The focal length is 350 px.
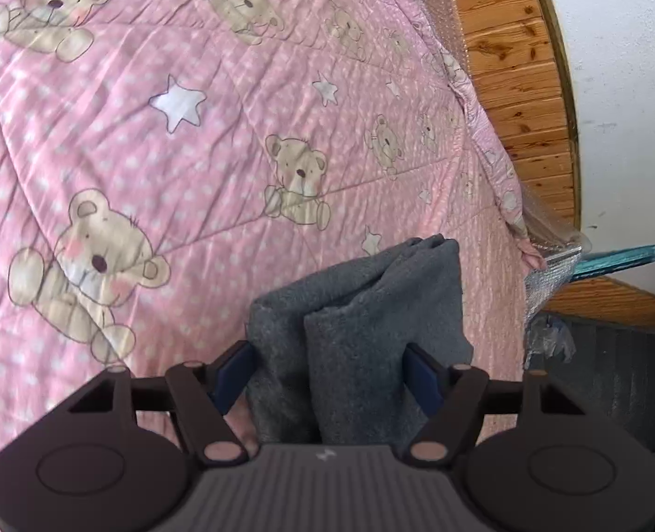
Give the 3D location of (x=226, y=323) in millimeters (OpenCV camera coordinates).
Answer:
(-45, 26, 149)

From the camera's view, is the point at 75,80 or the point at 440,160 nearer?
the point at 75,80

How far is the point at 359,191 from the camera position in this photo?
24.7 cm

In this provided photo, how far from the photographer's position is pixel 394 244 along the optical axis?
285mm

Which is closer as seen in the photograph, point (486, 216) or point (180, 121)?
point (180, 121)

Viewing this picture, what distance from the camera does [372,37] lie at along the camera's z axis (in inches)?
11.82

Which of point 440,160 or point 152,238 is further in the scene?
point 440,160

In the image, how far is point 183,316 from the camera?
5.17 inches

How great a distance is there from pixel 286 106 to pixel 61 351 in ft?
0.57

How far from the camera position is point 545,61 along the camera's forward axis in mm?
419

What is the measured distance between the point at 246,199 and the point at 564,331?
88.53 inches

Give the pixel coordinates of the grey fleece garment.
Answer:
(356, 325)

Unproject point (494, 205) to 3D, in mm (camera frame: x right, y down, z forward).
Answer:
(365, -133, 691)

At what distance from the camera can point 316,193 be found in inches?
8.21

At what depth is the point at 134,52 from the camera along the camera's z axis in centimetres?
11.4

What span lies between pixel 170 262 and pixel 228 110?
3.25 inches

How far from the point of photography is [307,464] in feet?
0.19

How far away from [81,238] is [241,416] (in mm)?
100
